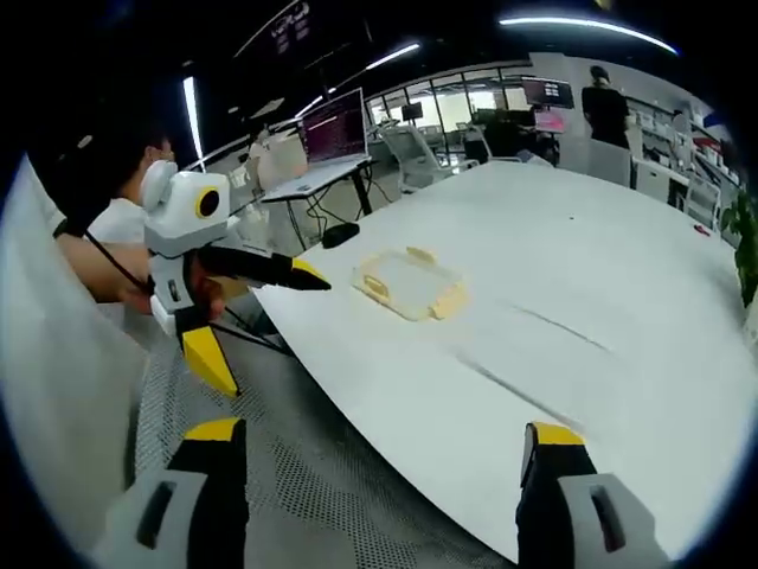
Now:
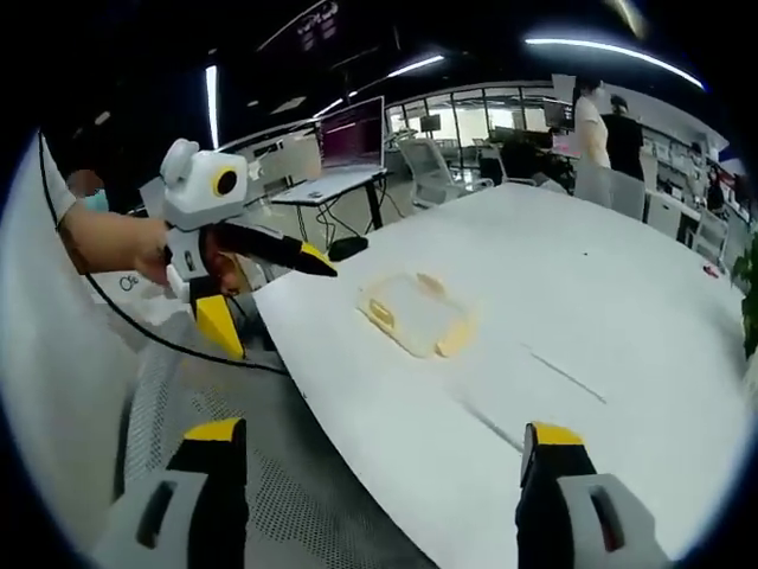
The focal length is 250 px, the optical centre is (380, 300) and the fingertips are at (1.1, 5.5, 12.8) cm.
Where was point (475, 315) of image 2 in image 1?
[467, 281]
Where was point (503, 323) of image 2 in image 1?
[495, 284]
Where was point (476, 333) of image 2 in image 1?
[468, 296]
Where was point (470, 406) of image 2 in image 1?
[467, 359]
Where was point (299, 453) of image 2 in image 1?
[310, 425]
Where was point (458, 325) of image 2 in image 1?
[451, 290]
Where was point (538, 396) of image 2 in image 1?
[535, 349]
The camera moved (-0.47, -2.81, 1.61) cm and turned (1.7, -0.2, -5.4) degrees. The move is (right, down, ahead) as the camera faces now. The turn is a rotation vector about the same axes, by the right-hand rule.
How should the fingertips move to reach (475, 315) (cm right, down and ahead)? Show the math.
In image 1: (467, 281)
Lens distortion: too large to triangulate
Depth by eye ≈ 33.6 cm
Right of the camera ≈ 13.5 cm
Down from the camera ≈ 2.2 cm
From the fingertips = (right, down, depth) - fingertips = (13.5, 2.2, 33.6) - (1.1, 5.5, 12.8) = (12.4, -3.3, 20.8) cm
Between the fingers? no
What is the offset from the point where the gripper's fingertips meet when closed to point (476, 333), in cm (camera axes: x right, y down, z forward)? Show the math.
In image 1: (468, 296)
Lens distortion: too large to triangulate
Depth by eye ≈ 30.9 cm
Right of the camera ≈ 12.7 cm
Down from the camera ≈ 4.4 cm
From the fingertips = (right, down, depth) - fingertips = (12.7, 4.4, 30.9) - (1.1, 5.5, 12.8) = (11.6, -1.1, 18.1) cm
Between the fingers? no
